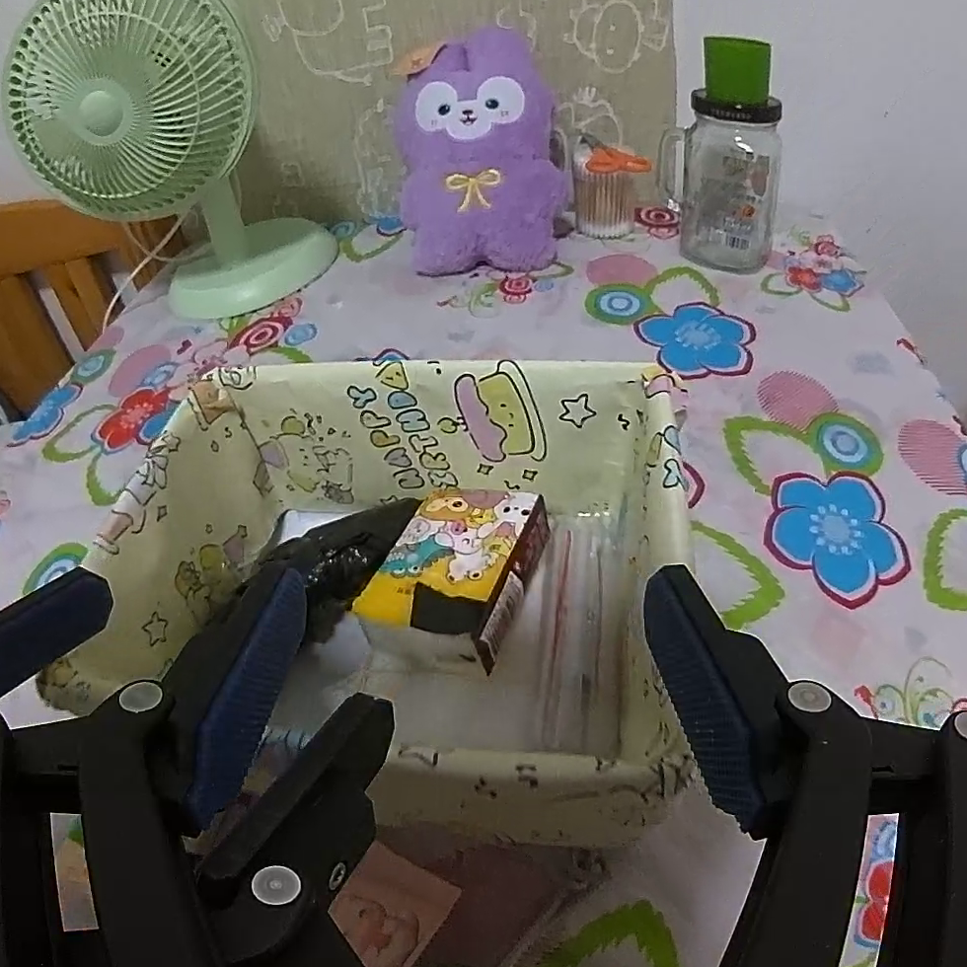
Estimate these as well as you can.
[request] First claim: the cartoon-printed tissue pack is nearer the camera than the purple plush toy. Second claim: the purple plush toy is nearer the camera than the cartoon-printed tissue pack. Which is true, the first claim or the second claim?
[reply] the first claim
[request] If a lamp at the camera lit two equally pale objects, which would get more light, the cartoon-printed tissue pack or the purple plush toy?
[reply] the cartoon-printed tissue pack
